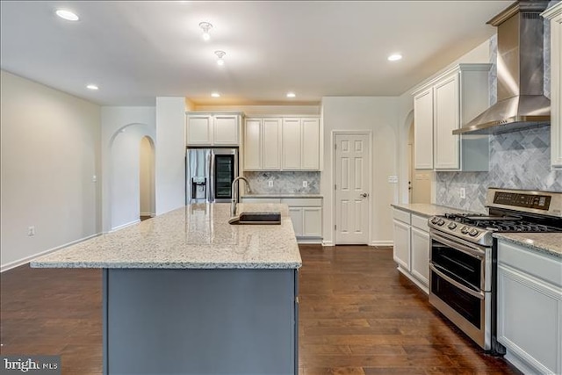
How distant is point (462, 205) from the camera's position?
354 cm

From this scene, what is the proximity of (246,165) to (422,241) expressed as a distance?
11.5 ft

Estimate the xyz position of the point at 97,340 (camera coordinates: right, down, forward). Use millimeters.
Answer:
(-1452, 1206, 2420)

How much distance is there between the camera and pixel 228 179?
5422mm

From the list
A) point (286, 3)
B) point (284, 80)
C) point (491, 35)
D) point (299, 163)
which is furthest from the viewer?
point (299, 163)

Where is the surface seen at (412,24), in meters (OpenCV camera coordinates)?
(1.22, -1.52, 2.86)

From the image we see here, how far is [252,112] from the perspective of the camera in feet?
20.1

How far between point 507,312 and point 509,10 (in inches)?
94.5

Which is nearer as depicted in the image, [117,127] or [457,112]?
[457,112]

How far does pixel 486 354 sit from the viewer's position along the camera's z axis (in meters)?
2.22

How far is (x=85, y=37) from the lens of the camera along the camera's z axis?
3.10 metres

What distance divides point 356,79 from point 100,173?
5322mm

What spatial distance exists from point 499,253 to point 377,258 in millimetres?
2699

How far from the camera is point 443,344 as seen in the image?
7.73 feet

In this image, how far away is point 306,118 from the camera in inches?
229

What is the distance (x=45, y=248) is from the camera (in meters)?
4.87

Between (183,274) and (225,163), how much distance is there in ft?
13.7

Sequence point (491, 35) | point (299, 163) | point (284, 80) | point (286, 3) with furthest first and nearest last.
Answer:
1. point (299, 163)
2. point (284, 80)
3. point (491, 35)
4. point (286, 3)

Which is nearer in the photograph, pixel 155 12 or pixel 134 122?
pixel 155 12

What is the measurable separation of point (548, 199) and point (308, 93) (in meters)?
3.79

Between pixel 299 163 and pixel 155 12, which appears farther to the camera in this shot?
pixel 299 163

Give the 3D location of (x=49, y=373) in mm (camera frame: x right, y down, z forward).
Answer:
(-1382, 1112, 1830)

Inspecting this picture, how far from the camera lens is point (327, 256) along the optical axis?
491 centimetres
